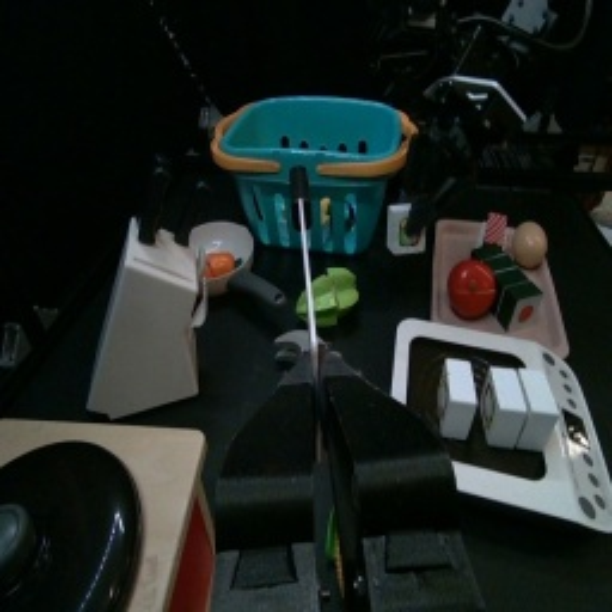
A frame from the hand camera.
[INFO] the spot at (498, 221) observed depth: 54.1 cm.
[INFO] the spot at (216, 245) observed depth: 60.6 cm.
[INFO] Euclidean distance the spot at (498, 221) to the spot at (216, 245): 43.0 cm.
